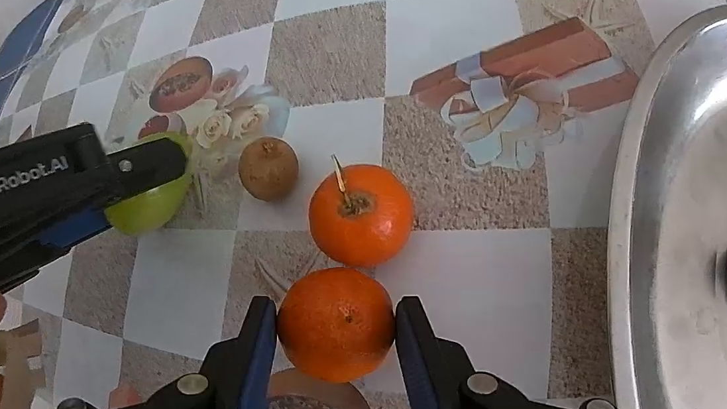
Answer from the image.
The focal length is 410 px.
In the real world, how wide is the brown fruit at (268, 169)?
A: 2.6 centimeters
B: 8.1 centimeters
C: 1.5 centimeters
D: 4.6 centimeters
A
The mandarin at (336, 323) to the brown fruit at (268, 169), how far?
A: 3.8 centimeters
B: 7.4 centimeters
B
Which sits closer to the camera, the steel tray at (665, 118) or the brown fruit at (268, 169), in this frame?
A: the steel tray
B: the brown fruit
A
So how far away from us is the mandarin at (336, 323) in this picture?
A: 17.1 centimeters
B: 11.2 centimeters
B
